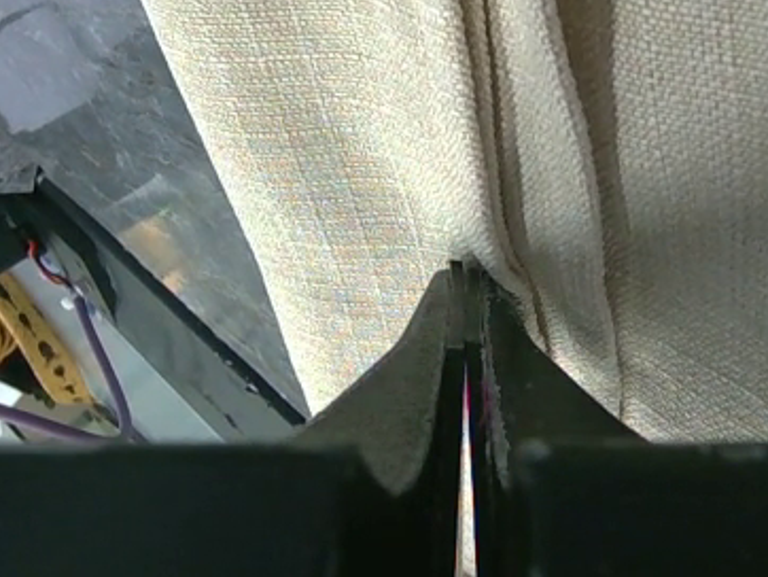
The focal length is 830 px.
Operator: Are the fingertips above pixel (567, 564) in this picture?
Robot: yes
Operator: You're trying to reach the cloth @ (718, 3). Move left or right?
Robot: right
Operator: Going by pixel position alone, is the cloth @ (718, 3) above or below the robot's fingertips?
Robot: above
